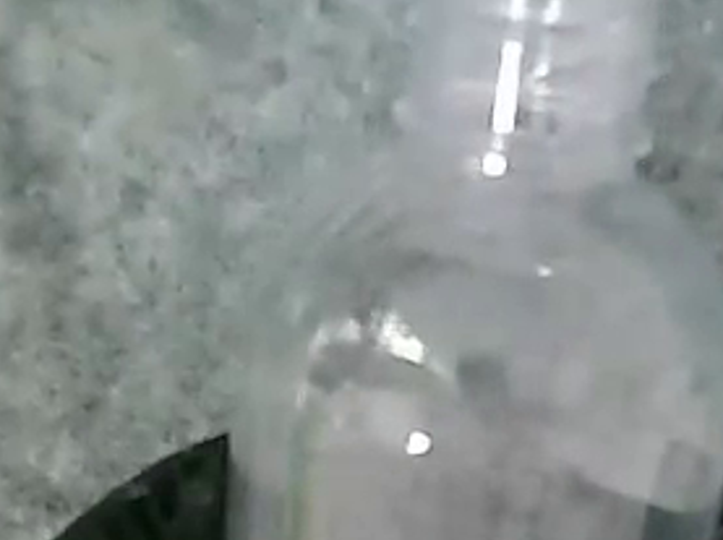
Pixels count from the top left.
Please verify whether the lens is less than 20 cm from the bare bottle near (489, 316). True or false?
true

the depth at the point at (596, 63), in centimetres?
Maybe 11.8 cm.

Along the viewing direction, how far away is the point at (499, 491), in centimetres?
Maybe 12.6 cm.

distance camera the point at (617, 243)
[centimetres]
12.2 cm from the camera.

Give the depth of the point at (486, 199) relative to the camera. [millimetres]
About 120 mm from the camera.

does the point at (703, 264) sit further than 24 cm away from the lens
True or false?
false

